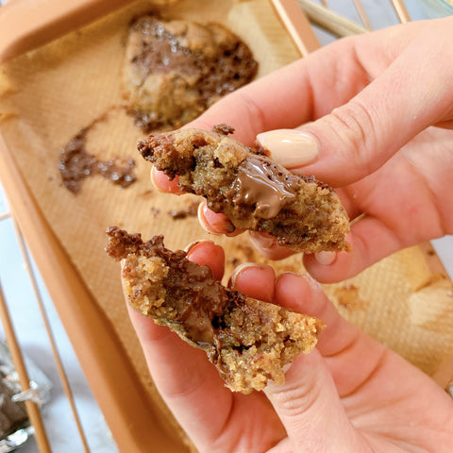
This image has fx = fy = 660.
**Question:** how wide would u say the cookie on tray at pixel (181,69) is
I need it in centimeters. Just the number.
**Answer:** 6.2

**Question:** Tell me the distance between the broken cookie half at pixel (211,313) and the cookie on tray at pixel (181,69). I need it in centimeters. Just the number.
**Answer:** 15.0

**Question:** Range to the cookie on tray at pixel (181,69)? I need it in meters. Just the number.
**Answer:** 0.304

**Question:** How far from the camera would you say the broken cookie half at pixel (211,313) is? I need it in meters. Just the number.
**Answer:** 0.191

